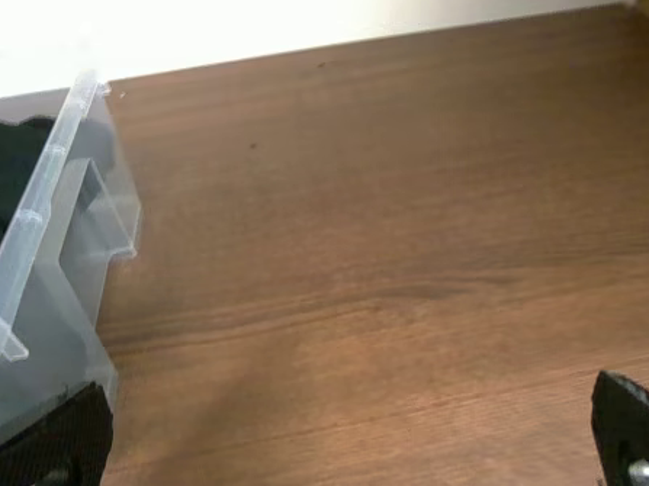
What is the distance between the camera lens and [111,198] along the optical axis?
340mm

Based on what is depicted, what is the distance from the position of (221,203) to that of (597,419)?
0.35 meters

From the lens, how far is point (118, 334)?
324mm

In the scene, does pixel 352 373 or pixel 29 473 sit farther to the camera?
pixel 352 373

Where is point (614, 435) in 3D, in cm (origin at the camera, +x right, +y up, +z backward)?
(5.3, -3.5, -8.4)

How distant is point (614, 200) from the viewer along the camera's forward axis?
14.68 inches

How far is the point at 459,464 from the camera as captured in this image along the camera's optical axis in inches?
9.79

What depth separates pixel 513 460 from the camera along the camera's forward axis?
0.812 ft

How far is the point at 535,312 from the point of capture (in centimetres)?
30.8

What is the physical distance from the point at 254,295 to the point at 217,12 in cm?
38.2

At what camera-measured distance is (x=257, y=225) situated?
0.39 meters

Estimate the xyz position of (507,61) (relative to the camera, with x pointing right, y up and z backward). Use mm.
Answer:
(215, 213, -542)

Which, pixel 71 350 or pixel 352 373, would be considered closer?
pixel 71 350

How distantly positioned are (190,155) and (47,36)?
252mm

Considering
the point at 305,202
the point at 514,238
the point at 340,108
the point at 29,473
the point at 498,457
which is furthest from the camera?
the point at 340,108

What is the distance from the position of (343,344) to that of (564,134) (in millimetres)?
303

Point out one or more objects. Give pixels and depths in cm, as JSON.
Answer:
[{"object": "container", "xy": [18, 289], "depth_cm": 18.5}]

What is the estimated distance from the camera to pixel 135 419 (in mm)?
281
